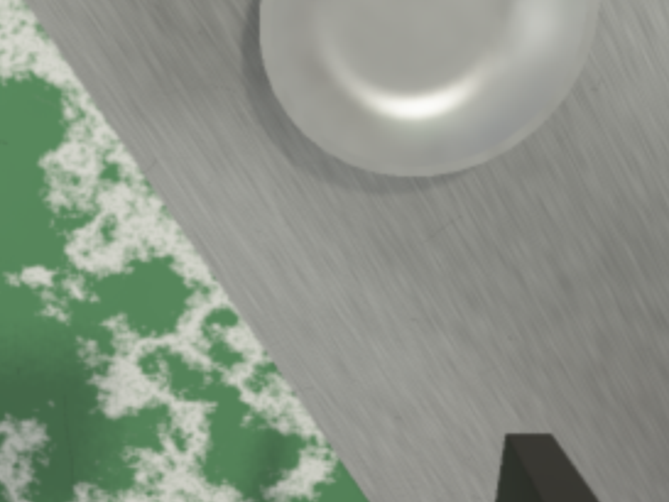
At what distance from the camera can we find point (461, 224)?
0.865 ft

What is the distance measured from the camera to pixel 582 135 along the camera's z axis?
256 millimetres

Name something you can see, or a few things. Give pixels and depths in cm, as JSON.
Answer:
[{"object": "bowl", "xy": [430, 8], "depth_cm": 22.8}]

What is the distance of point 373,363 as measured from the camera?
0.28m

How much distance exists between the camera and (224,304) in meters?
0.27

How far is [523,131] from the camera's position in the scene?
0.762 feet

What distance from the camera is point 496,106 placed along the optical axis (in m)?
0.24

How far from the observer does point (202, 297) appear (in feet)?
0.87
